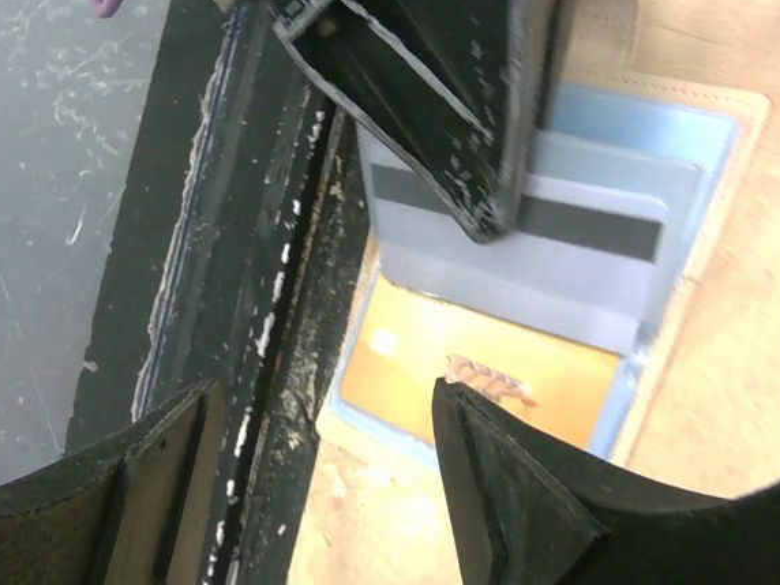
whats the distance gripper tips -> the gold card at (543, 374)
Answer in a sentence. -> Right now, the gold card at (543, 374) is 8.3 centimetres from the gripper tips.
